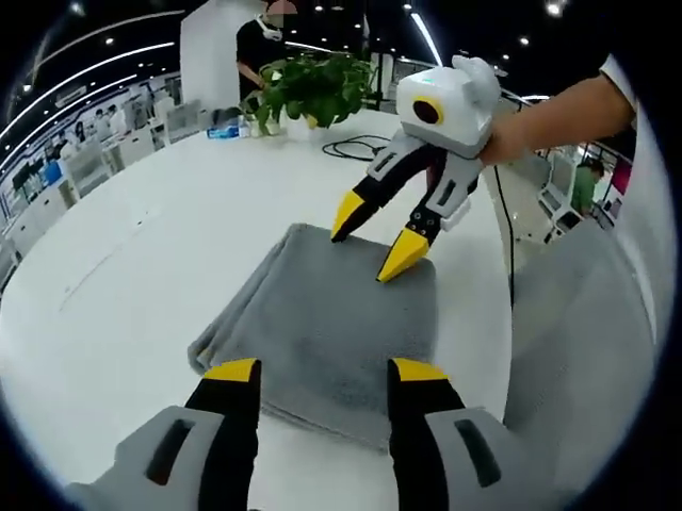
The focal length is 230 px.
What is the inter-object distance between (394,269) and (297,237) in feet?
0.351

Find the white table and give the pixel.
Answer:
(139, 245)

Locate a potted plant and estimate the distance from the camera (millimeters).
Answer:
(309, 91), 487 millimeters

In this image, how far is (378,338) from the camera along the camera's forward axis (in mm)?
163

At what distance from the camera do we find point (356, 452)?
0.404 ft

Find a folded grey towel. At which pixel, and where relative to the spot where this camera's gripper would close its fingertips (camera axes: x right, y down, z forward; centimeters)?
(325, 319), offset (-0.4, -0.3, 4.9)

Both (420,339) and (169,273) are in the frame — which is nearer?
(420,339)

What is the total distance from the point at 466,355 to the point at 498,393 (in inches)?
2.33

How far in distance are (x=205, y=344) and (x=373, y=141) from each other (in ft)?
2.427

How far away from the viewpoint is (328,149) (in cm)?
57.5

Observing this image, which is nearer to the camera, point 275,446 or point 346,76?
point 275,446

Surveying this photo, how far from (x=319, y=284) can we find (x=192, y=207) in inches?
11.91

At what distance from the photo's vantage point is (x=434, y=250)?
296 mm

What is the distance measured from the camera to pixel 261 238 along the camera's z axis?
28.7cm

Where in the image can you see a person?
(259, 37)

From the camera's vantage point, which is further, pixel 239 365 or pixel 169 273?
pixel 169 273

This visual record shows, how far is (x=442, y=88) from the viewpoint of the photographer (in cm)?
12.1

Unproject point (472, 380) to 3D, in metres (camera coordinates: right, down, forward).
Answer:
(0.133, 0.116, 0.164)

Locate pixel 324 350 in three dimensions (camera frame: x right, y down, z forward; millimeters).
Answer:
(-7, 66, 155)

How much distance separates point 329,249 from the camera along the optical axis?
0.228 m

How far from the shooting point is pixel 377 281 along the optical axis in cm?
20.1
